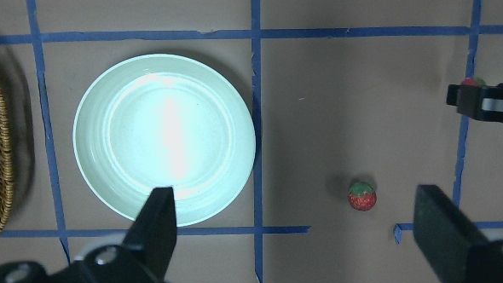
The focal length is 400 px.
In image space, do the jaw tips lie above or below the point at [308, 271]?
above
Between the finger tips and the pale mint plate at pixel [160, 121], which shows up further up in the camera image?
the pale mint plate at pixel [160, 121]
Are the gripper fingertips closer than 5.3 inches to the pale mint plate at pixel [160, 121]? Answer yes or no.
no
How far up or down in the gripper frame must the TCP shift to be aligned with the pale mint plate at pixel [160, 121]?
1.7 inches down
